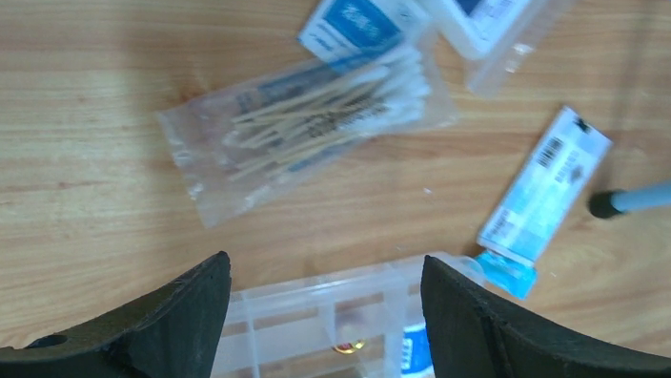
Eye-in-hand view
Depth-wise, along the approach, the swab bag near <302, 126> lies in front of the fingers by 7.7 cm.
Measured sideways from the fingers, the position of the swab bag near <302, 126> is 1.1 cm to the left.
